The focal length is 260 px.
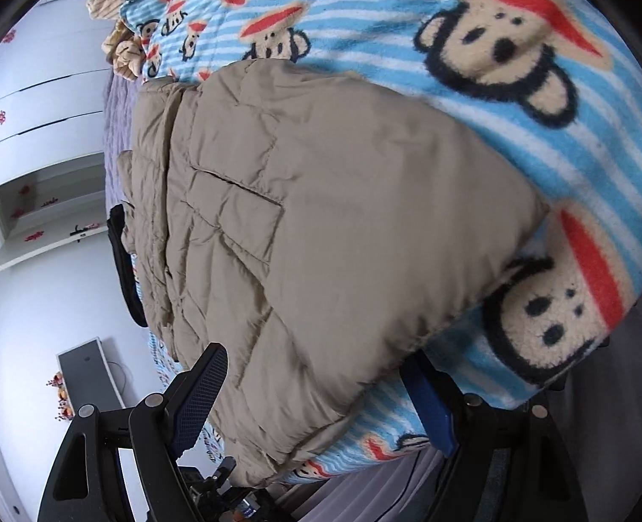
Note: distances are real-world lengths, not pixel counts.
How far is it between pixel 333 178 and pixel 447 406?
0.292 feet

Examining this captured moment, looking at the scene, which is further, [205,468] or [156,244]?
[205,468]

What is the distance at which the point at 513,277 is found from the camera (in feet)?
0.270

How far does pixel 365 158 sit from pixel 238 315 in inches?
4.72

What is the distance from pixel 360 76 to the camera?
114mm

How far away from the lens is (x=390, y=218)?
0.261ft

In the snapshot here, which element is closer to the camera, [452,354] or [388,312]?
[388,312]

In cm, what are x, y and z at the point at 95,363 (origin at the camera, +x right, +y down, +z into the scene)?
(-161.9, 70.6, 123.7)

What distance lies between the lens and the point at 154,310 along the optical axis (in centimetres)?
46.2

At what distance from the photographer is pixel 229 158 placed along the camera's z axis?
14.9 cm

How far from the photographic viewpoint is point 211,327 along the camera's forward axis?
0.197 meters

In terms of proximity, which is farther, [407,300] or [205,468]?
[205,468]

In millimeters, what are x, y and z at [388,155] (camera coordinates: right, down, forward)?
(21, -34, 77)

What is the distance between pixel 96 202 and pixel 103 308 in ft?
5.238

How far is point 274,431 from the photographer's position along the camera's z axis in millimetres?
148

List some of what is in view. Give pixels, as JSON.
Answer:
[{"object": "monitor", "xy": [92, 377]}]

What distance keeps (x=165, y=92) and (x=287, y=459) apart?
41.6 centimetres

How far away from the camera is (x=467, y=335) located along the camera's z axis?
0.098 metres
